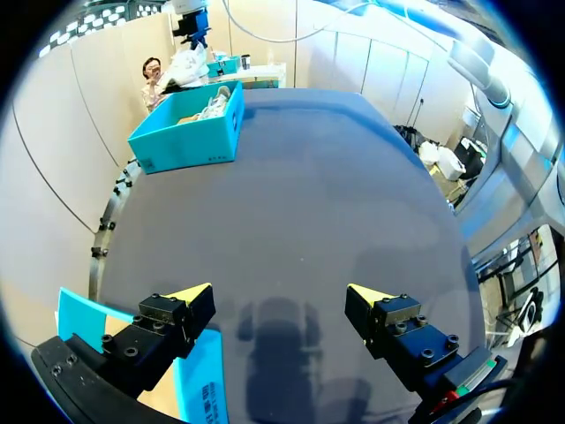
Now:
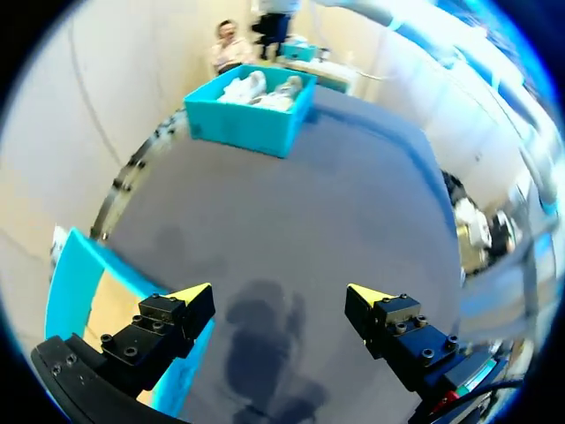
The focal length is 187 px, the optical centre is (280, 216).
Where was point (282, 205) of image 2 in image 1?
[246, 201]
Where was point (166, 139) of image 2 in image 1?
[126, 192]
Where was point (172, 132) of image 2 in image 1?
[130, 184]
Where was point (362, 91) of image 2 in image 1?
[293, 82]
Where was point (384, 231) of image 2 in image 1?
[353, 189]
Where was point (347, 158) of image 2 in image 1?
[293, 140]
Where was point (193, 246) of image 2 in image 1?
[177, 269]
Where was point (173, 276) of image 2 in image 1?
hidden
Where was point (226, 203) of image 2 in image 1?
[194, 218]
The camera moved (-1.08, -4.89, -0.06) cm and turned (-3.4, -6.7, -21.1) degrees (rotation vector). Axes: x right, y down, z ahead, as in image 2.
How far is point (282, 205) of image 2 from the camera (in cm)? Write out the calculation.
In image 1: (246, 201)
Lens distortion: small
Corrected for the turn = (246, 201) rotated by (3.4, 6.7, 21.1) degrees = (277, 183)
Disparity in y = 183 - 205 = -22 px
Pixels from centre = 183 - 216 = -33 px
Depth = (focal length * move down - pixels from centre * move ahead) / disparity = (187 * (-4.89) - (-33) * (-0.06)) / (-22) = (-914.43 - 1.98) / (-22) = -916.41 / (-22) = 41.7 cm
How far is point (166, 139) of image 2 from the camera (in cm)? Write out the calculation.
In image 1: (126, 192)
Lens distortion: too large to triangulate
Depth by eye ≈ 160.6 cm
